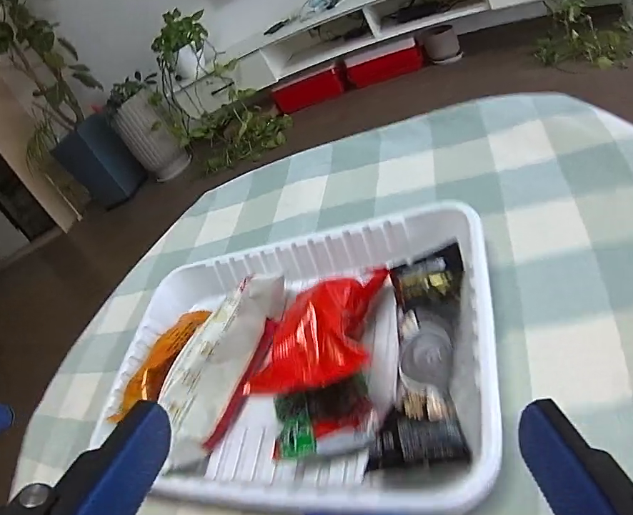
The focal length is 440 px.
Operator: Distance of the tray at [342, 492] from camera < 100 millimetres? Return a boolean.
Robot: False
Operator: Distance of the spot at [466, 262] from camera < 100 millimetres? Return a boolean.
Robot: False
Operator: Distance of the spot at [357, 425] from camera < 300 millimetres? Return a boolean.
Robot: True
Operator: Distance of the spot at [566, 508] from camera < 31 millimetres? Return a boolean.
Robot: False
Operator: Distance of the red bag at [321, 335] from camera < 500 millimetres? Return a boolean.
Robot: True
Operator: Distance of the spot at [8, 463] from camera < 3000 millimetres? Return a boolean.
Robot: True
